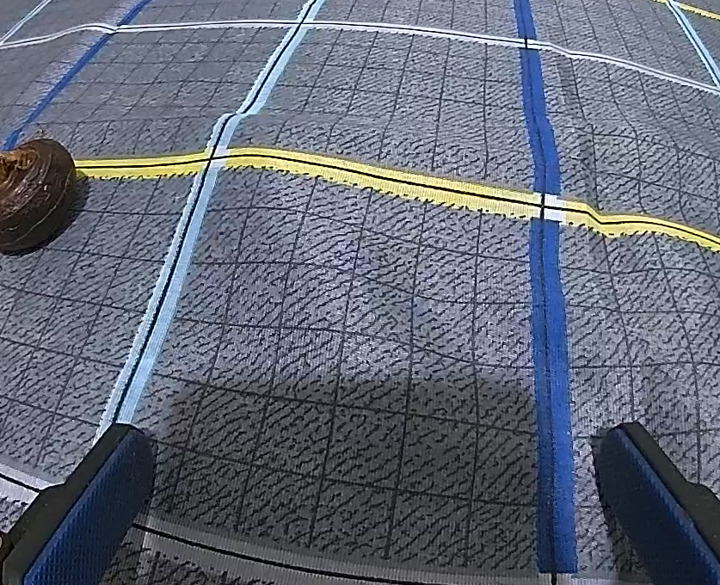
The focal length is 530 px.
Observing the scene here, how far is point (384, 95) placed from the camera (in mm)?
186

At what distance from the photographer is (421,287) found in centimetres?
13.6

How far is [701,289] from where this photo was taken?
0.133 metres

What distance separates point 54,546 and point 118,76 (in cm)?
20.4

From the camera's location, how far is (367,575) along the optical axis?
97mm

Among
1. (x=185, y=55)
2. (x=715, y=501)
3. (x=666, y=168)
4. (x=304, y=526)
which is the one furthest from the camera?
(x=185, y=55)

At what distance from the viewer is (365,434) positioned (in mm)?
115

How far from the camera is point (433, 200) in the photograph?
15.3 cm

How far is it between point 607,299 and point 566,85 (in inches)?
4.12

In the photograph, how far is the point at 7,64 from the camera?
22.8 cm

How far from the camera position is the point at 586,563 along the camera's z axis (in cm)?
9.5

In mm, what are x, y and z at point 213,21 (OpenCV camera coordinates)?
(-73, -132, 229)

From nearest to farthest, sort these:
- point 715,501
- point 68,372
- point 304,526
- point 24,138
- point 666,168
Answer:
point 715,501 → point 304,526 → point 68,372 → point 666,168 → point 24,138

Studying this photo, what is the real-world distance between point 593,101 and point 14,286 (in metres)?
0.218

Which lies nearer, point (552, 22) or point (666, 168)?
point (666, 168)

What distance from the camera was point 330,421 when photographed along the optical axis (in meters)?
0.117

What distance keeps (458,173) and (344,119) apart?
0.046m

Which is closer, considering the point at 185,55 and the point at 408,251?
the point at 408,251

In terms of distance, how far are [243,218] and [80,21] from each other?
212 millimetres

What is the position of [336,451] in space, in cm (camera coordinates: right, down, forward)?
(-0.5, 3.5, 11.3)

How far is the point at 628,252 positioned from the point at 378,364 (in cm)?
8.2

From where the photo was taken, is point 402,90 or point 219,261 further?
point 402,90

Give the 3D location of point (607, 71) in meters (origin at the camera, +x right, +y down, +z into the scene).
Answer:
(0.108, -0.096, 0.198)
